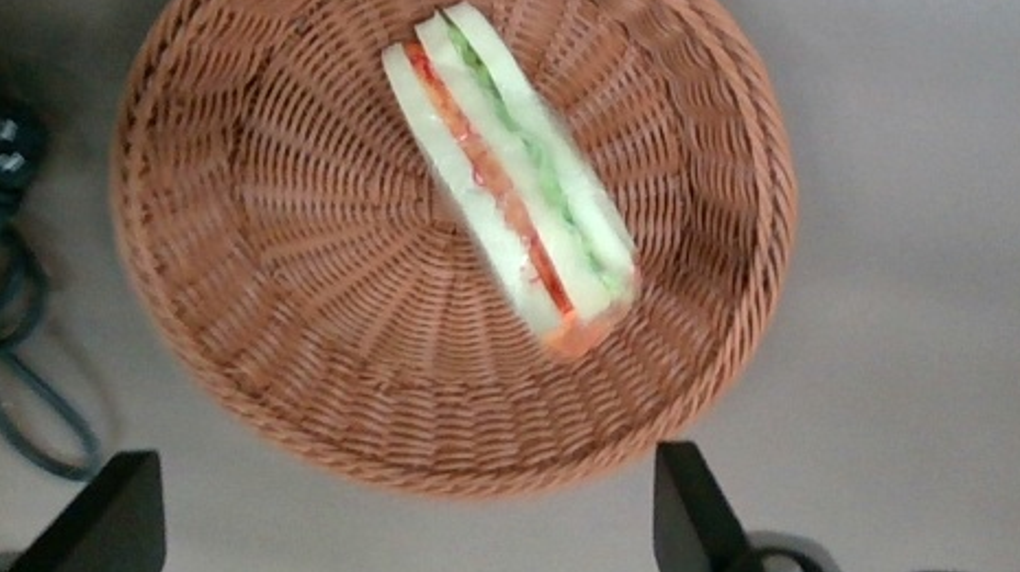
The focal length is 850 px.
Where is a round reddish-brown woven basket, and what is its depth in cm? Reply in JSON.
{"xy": [216, 281], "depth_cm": 40.3}
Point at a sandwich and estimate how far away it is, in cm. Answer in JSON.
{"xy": [510, 202], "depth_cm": 30.9}
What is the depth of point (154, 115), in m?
0.354
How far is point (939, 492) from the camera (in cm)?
48.2
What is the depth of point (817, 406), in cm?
46.2
